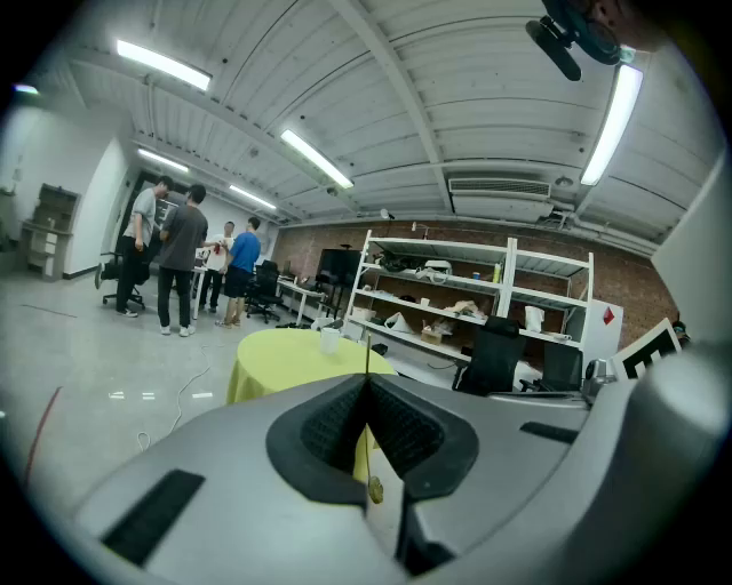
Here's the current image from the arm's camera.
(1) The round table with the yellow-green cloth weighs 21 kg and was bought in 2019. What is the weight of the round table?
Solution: 21 kg
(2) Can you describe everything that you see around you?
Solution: My grey gripper with black textured fingertips fills the foreground, and just beyond it is a round table with a yellow-green cloth and a whitish cup on it. To the right, white shelves holding assorted items stand by a brick wall, with black office chairs in front of them. To the left, several people stand together on a pale floor, under a white ceiling with bright strip lights.
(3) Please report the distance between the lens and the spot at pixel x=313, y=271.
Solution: 490 cm or so.
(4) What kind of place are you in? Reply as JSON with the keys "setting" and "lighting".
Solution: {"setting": "indoor lab or office-style workspace", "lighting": "long ceiling light fixtures"}
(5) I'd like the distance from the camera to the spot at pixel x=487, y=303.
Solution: 241 cm from the camera.
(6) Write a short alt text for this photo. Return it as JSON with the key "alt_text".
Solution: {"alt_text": "Wide-angle view past a robot gripper into a workshop-like room with a round table, storage shelves and a group of people standing in the background"}
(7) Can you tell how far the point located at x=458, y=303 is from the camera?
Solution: 220 cm or so.
